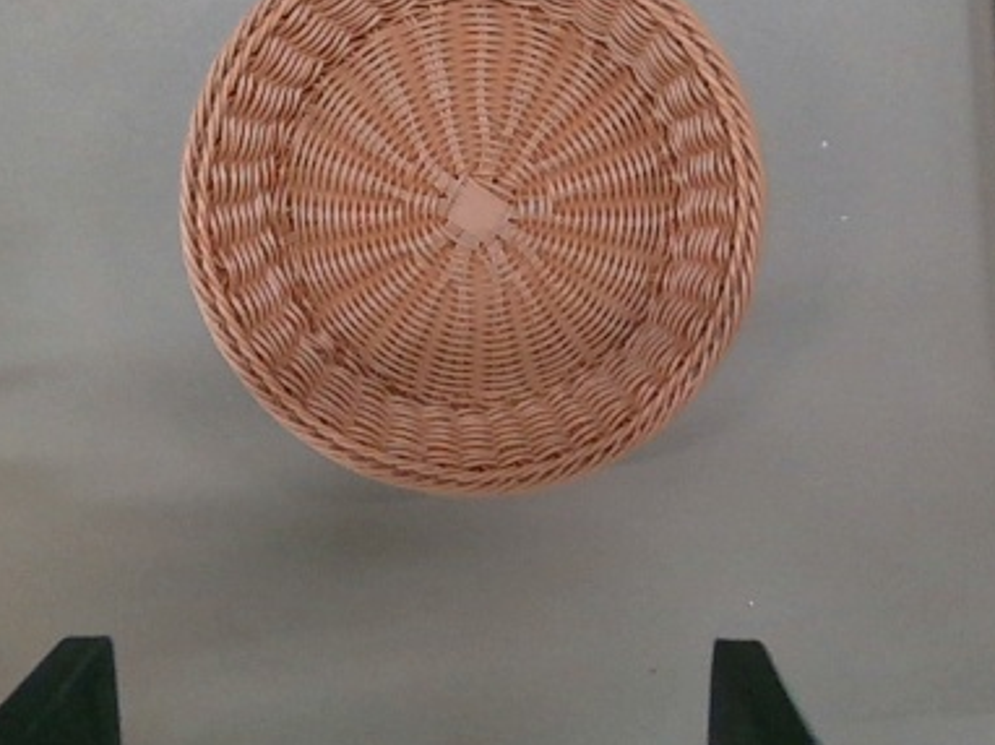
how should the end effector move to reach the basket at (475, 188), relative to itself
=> right: 0 cm / up: 6 cm / forward: 40 cm
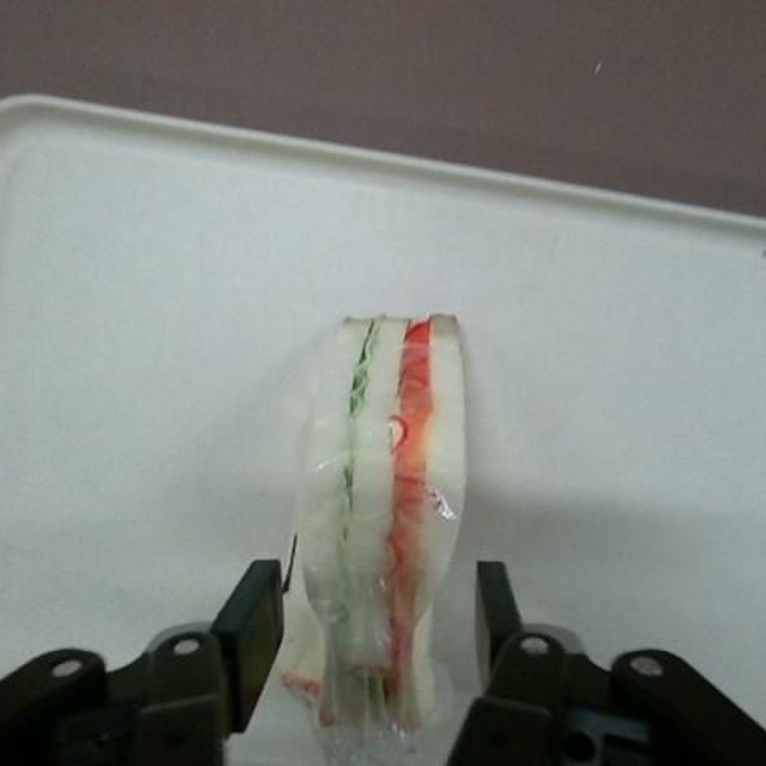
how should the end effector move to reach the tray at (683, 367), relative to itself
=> right: 12 cm / up: 5 cm / forward: 10 cm
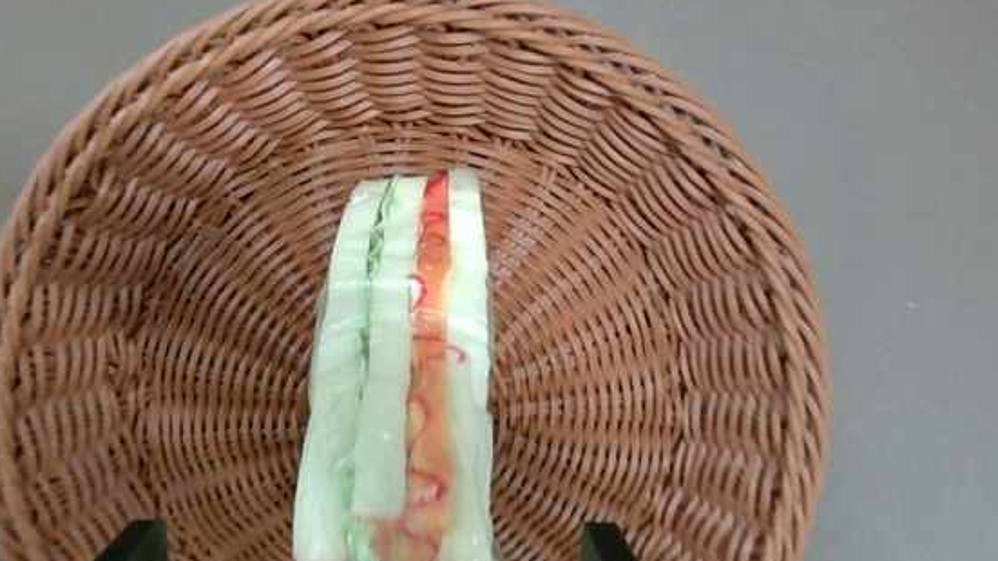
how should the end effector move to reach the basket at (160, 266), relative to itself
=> left: 9 cm / up: 5 cm / forward: 12 cm
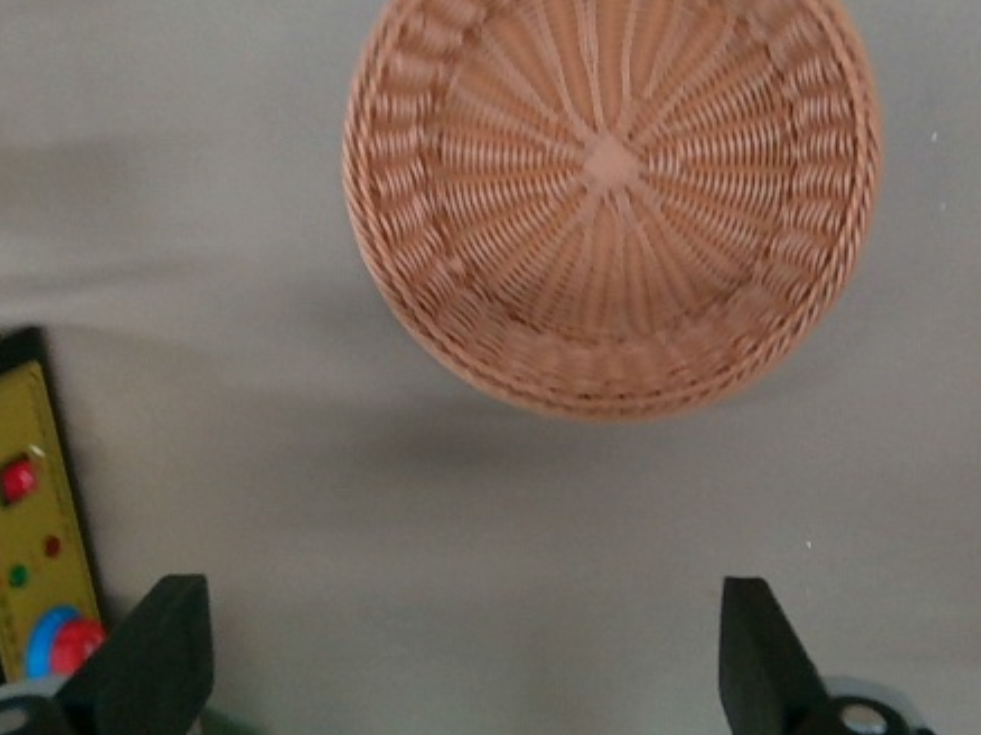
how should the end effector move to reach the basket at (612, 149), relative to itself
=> right: 6 cm / up: 9 cm / forward: 37 cm
